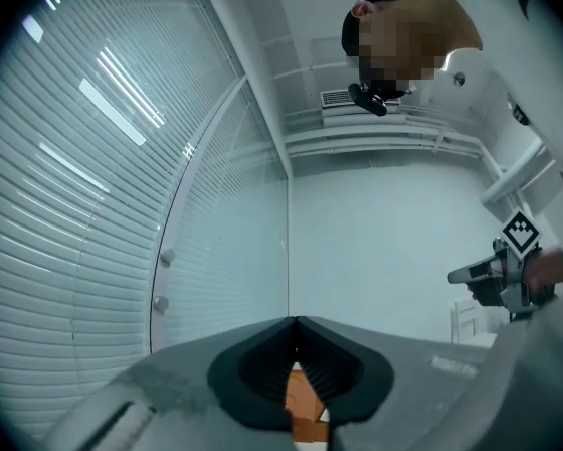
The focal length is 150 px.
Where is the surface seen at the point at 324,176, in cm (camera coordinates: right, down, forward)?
(54.8, -63.8, 188.4)

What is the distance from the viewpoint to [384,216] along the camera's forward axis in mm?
1384

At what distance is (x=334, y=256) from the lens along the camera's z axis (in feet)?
4.313

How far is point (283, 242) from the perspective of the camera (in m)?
1.252

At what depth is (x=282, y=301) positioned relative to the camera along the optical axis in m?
1.026

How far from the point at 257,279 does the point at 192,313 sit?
426 millimetres

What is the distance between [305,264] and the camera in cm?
134.6

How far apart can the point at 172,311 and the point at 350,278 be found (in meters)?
1.251

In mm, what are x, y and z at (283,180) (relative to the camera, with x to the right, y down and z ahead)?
(14, -458, 1523)

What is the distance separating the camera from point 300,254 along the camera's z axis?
55.53 inches

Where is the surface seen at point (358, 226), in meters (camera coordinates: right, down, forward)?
(0.766, -0.002, 1.409)

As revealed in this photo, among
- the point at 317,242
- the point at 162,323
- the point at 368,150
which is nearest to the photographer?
the point at 162,323

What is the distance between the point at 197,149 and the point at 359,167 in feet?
6.502

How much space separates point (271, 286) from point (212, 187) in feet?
2.223

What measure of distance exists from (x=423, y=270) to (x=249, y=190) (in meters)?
1.568

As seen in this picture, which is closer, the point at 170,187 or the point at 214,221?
the point at 170,187

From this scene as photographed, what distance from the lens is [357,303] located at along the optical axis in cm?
105.2

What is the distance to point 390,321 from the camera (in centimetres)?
90.1

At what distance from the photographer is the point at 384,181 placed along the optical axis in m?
1.619

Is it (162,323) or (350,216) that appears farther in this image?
(350,216)

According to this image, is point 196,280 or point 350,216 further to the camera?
point 350,216

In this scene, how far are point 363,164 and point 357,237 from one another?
1138 millimetres

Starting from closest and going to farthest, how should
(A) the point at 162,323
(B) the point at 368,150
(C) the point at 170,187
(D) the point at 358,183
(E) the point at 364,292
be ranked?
(A) the point at 162,323 < (C) the point at 170,187 < (E) the point at 364,292 < (D) the point at 358,183 < (B) the point at 368,150
